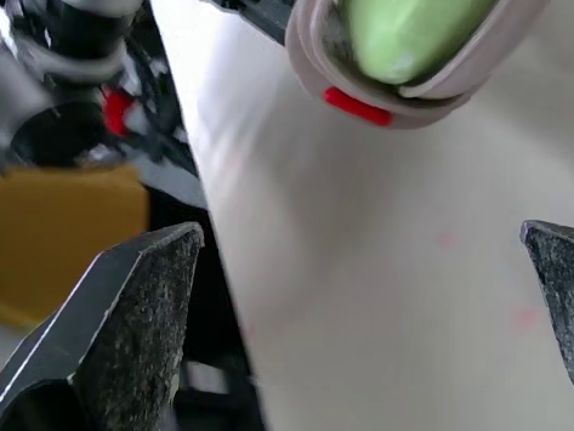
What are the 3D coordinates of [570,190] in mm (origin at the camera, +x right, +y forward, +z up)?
(74, 117, 7)

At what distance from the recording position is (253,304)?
24.4 centimetres

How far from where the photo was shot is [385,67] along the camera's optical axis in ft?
0.292

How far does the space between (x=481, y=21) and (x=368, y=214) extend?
0.111 metres

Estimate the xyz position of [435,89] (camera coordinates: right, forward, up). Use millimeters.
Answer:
(28, 88, 24)

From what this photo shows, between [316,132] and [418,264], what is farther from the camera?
[316,132]

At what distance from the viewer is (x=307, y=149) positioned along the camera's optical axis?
0.767 feet

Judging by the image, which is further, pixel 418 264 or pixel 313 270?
pixel 313 270

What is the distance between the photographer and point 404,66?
0.086 m

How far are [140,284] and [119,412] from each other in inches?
0.70

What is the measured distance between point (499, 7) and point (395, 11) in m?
0.017

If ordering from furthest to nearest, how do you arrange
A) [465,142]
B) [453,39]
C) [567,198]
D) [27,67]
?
[27,67], [465,142], [567,198], [453,39]

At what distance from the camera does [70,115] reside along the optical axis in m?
0.294

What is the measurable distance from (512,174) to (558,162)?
1.4 centimetres

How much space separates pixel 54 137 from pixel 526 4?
0.288 meters

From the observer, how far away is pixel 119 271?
7.1 centimetres

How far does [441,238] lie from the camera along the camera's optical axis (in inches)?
5.91

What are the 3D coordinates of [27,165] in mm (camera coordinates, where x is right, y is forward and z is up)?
(-161, 302, 31)

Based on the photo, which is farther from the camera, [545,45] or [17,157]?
[17,157]

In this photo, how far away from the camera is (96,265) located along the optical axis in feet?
0.241

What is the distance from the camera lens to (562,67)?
4.96 inches

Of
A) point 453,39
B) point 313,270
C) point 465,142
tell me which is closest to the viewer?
point 453,39
